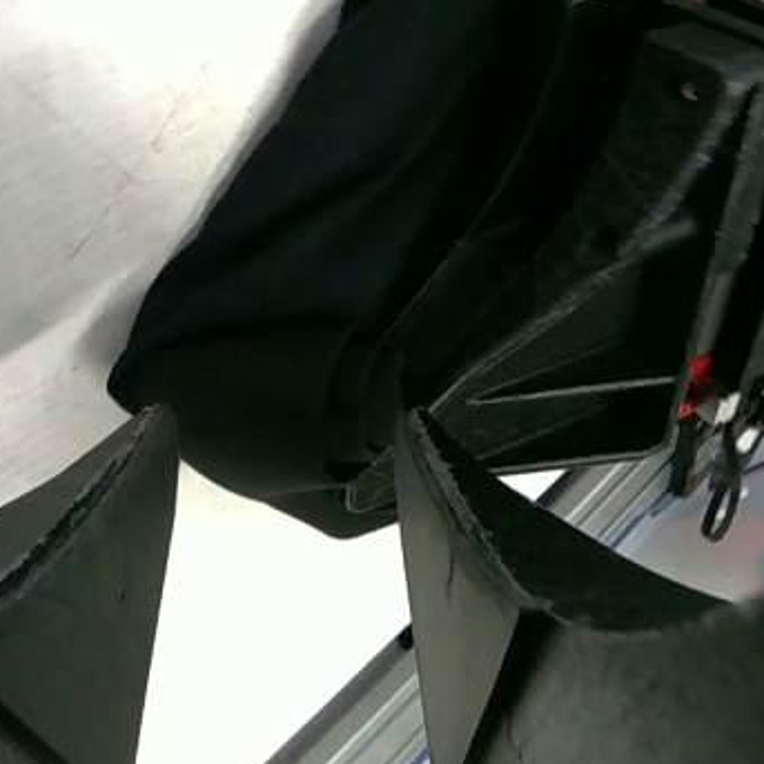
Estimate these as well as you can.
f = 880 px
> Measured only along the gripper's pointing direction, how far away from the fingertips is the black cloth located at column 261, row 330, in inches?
Approximately 1.5 inches.
